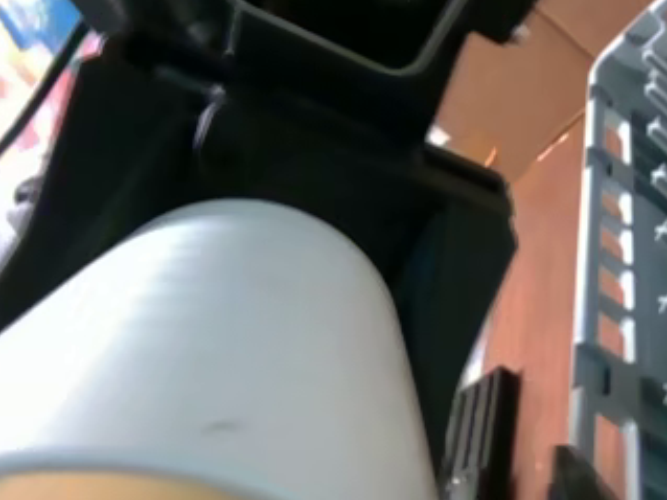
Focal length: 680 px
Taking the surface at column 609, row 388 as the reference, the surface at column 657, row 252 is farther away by 8.2 centimeters.
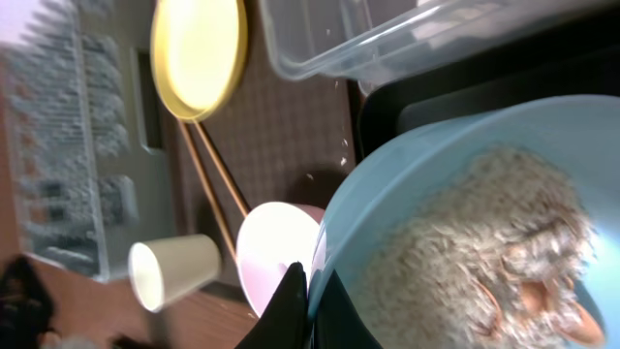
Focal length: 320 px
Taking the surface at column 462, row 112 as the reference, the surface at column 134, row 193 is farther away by 21.8 centimeters.
